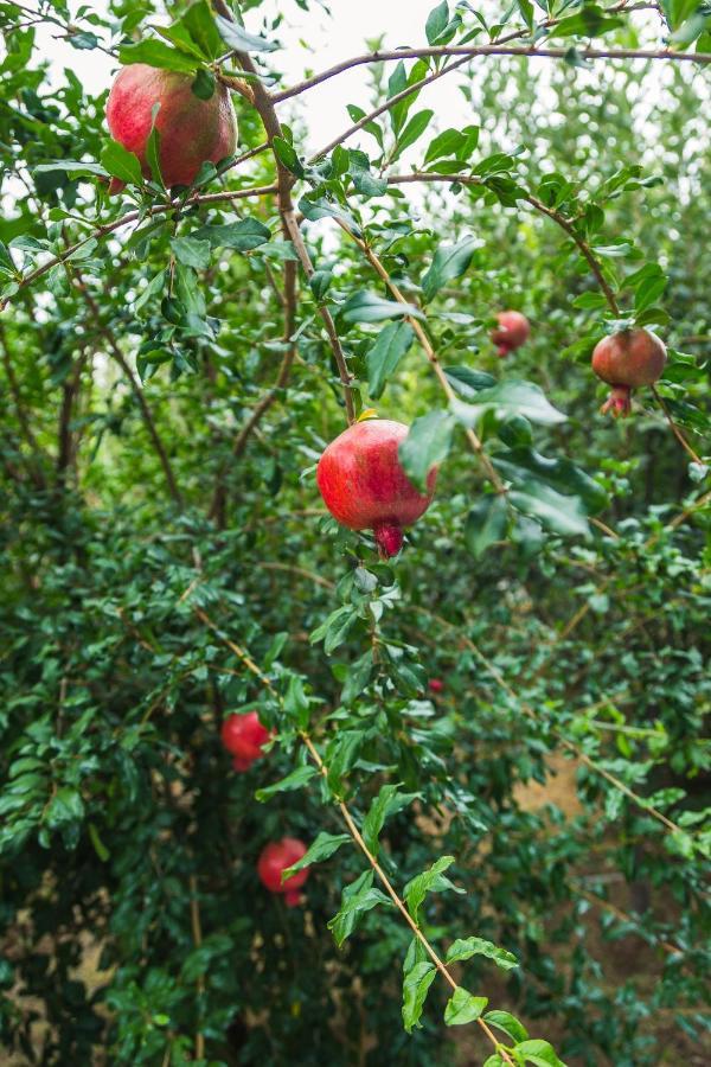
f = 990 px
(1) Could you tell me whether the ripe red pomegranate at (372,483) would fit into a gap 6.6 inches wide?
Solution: yes
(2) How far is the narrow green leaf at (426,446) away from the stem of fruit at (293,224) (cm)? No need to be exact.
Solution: The distance from the narrow green leaf at (426,446) to the stem of fruit at (293,224) is 29 centimeters.
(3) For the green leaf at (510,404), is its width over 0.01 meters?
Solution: yes
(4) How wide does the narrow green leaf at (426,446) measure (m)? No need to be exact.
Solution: Measured across, the narrow green leaf at (426,446) comes to 0.02 meters.
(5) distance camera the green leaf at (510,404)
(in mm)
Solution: In camera coordinates, the green leaf at (510,404) has a depth of 548 millimeters.
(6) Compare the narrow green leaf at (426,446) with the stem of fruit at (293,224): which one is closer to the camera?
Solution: Of the stem of fruit at (293,224) and the narrow green leaf at (426,446), the one nearer the lens is the narrow green leaf.
